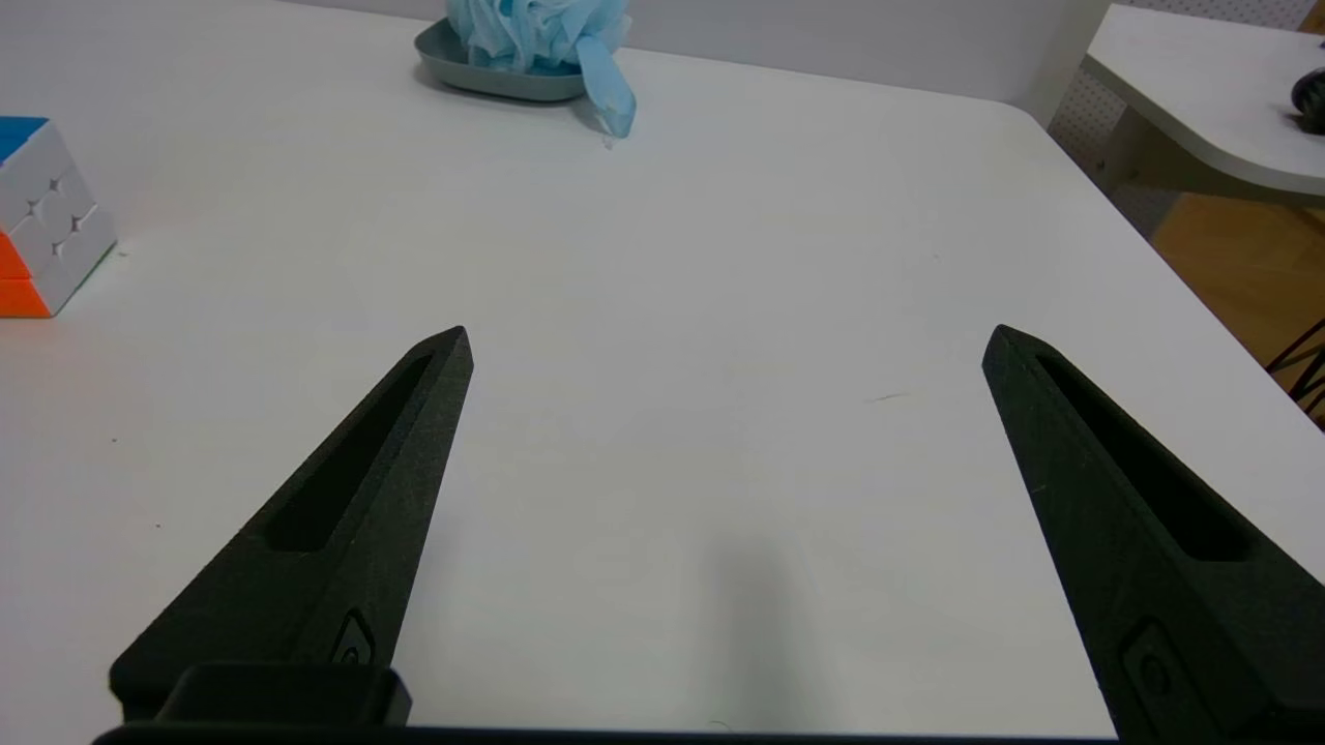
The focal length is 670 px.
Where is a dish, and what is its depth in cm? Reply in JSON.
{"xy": [467, 76], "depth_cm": 44.8}
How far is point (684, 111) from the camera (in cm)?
48.6
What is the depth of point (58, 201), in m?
0.260
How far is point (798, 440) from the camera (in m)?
0.258
